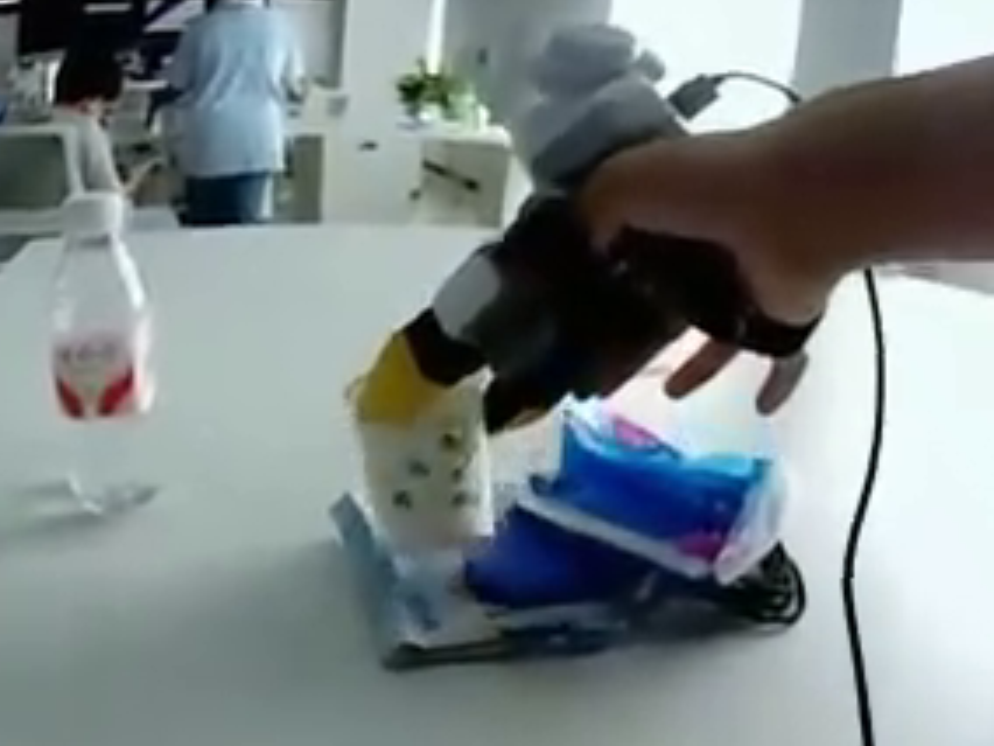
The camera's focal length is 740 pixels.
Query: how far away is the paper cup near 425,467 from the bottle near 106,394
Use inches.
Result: 6.6
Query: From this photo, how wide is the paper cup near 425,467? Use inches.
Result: 2.2
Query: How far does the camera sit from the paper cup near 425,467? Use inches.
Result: 12.9
